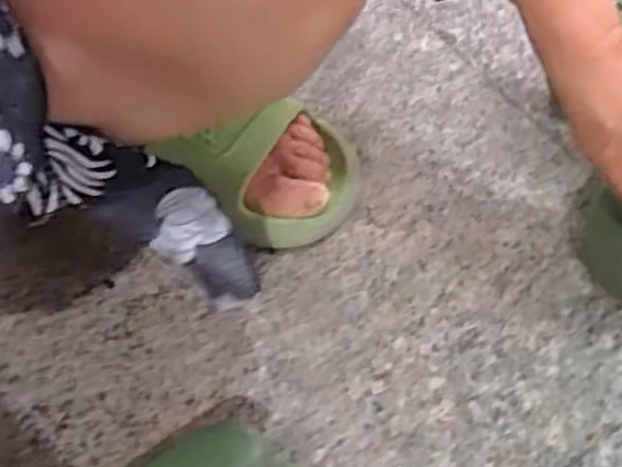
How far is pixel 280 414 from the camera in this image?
43.1 cm

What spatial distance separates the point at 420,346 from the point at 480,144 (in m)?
0.157

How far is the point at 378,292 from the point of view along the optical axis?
0.460 metres

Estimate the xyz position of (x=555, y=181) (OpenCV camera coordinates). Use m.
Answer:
(0.163, -0.034, 0.478)

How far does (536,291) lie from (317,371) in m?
0.136

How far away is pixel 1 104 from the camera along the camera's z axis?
23.5 centimetres

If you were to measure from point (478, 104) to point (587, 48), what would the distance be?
19.7 centimetres

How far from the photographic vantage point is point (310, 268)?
482 millimetres

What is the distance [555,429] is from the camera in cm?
39.0

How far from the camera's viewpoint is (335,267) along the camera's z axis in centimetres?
47.7

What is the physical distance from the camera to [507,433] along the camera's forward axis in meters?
0.394

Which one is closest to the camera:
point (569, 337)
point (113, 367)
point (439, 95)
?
point (569, 337)

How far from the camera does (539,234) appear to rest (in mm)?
457

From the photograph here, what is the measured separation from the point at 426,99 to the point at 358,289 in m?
0.165

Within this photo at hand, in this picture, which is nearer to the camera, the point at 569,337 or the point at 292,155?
the point at 569,337

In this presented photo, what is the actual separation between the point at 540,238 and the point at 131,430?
260 mm

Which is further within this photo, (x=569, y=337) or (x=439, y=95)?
(x=439, y=95)

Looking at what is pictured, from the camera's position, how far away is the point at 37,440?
1.501ft

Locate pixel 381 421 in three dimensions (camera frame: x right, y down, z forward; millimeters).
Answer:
(40, 102, 415)

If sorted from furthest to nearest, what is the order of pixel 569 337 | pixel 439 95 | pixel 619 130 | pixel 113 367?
1. pixel 439 95
2. pixel 113 367
3. pixel 569 337
4. pixel 619 130

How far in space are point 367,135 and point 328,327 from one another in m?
0.152

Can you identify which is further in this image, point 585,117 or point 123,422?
point 123,422

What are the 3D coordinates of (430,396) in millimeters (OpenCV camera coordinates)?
(67, 90, 416)
